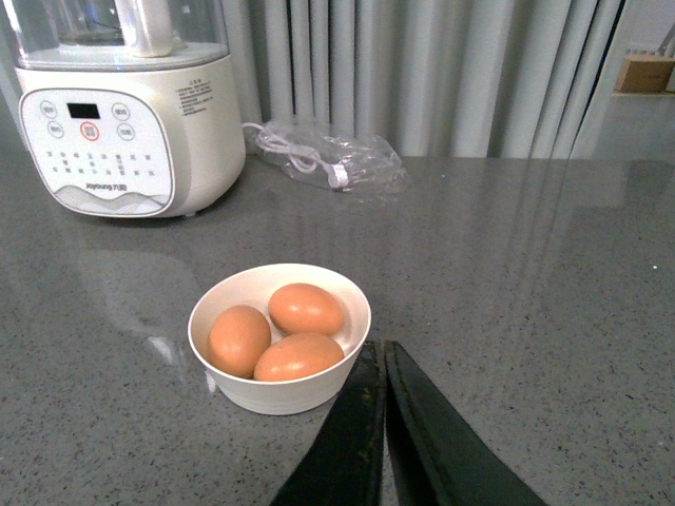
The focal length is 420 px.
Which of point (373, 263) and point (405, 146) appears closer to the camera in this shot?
point (373, 263)

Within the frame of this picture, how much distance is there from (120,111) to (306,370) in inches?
12.21

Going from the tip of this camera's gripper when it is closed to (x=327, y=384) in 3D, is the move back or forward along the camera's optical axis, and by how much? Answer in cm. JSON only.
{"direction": "forward", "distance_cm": 14.7}

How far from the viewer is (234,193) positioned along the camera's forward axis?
565mm

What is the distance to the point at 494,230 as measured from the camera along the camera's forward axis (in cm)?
47.7

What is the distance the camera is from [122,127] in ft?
1.304

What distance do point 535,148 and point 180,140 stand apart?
1.816ft

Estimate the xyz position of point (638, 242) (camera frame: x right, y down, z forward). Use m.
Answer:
(0.325, -0.017, 0.450)

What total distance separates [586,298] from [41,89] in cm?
53.4

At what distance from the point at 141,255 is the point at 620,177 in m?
0.657

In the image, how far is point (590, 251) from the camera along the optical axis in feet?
1.429

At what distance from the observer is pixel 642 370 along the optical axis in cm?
29.5

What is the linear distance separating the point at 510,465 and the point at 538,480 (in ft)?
0.049

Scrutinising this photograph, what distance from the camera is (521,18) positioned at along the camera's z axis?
586 mm

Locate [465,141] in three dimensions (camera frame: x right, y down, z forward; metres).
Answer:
(0.208, -0.191, 0.687)

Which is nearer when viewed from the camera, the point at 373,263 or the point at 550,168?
the point at 373,263

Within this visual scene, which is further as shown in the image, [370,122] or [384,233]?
[370,122]

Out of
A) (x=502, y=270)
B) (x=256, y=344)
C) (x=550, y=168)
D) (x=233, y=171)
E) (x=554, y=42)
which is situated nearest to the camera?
(x=256, y=344)

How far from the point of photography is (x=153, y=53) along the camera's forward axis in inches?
15.54

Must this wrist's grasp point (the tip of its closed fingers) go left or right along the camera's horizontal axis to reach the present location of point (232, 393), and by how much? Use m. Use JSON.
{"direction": "left", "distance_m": 0.071}

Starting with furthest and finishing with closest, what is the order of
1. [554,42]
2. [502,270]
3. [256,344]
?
[554,42] → [502,270] → [256,344]

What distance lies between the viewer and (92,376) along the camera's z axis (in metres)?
0.290

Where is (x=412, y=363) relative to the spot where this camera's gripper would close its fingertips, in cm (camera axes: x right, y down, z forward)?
(0.8, 0.0, -1.1)

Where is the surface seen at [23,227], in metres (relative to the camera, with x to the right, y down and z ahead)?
(-0.364, -0.036, 0.481)

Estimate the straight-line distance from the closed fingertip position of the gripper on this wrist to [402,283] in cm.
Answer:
29.1

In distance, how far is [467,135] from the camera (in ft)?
2.230
